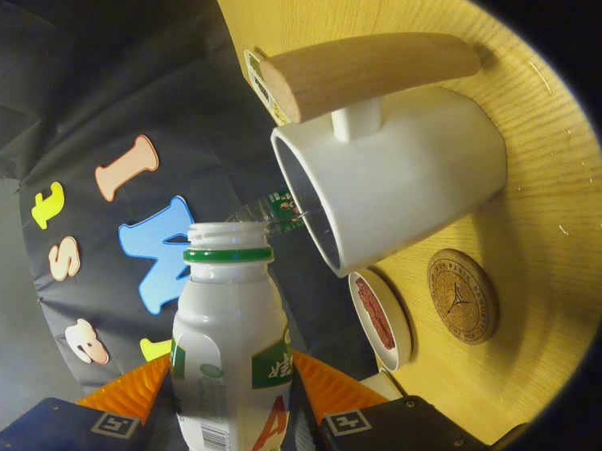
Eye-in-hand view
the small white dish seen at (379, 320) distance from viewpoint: 37 cm
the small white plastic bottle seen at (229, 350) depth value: 8 cm
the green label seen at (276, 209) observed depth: 36 cm
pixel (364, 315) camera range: 43 cm
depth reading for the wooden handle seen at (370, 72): 5 cm
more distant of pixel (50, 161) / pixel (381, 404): pixel (50, 161)
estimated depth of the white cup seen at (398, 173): 9 cm
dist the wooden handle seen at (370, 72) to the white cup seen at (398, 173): 4 cm
